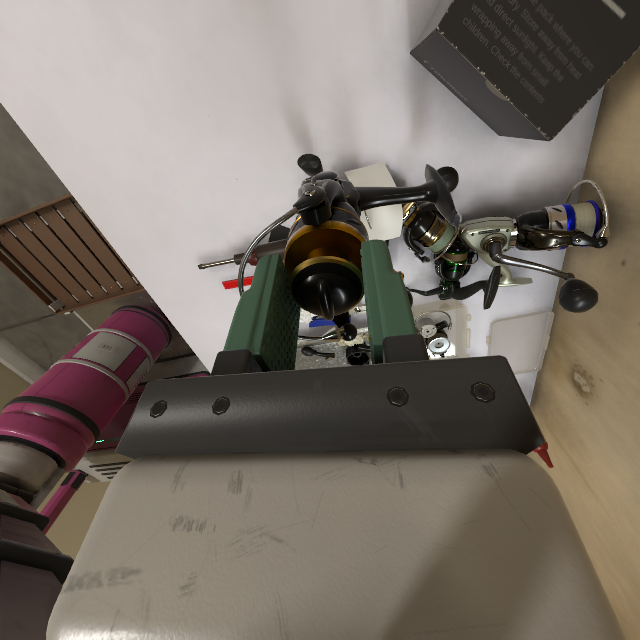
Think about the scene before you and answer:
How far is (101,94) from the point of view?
0.905ft

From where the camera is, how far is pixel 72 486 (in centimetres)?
90.2

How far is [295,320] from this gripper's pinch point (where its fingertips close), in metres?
0.025

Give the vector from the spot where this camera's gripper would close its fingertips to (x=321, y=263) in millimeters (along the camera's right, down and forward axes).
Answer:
(-3, -4, -17)

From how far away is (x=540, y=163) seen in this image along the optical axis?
290mm

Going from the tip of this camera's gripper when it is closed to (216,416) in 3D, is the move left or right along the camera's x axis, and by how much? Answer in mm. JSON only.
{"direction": "left", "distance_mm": 29}

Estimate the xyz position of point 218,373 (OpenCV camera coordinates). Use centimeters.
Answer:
(-3.0, 1.6, 8.1)

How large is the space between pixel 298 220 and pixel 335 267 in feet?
0.130

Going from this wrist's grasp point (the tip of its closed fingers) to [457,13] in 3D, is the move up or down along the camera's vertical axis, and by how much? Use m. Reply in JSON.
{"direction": "up", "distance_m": 0.177}

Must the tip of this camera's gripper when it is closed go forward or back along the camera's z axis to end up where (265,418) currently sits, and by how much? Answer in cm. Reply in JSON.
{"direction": "back", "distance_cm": 6.6}

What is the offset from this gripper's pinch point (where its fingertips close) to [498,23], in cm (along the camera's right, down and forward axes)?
(11.2, -17.2, 4.5)

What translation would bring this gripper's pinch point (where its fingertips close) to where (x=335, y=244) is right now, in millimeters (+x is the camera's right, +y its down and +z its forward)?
(4, -16, -4)

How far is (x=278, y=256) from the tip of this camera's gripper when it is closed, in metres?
0.026

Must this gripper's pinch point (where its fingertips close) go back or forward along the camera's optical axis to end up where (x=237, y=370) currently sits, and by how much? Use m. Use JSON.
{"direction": "back", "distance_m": 0.049}

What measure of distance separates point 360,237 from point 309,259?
0.028 meters

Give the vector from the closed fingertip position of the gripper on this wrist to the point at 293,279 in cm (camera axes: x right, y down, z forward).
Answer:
(-1.5, 0.1, -1.0)

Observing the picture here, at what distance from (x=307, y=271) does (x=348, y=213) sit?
4.1 cm

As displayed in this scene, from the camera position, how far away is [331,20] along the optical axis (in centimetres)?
23.6

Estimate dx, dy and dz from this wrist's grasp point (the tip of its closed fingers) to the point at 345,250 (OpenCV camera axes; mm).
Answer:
(9, -14, -2)

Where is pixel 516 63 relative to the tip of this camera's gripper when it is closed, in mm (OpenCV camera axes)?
(131, -156, 55)
